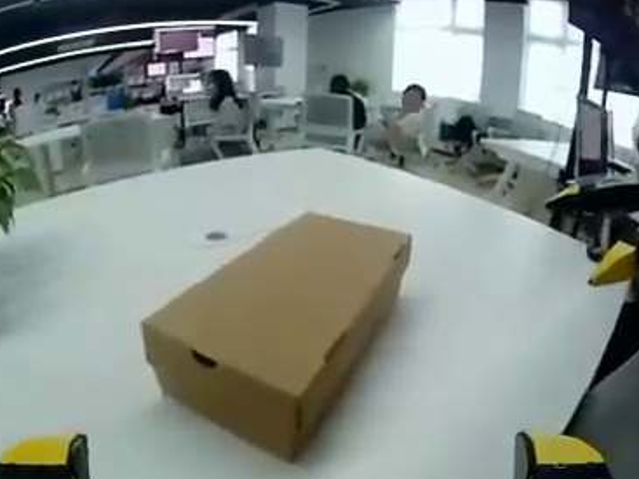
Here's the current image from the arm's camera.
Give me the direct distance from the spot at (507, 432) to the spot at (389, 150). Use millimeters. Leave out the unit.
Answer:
3556
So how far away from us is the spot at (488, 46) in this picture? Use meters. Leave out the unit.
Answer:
4.326
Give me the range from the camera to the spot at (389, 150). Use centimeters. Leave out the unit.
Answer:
363.6
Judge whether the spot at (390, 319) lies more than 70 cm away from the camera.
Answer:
No
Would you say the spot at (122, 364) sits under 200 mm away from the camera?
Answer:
No
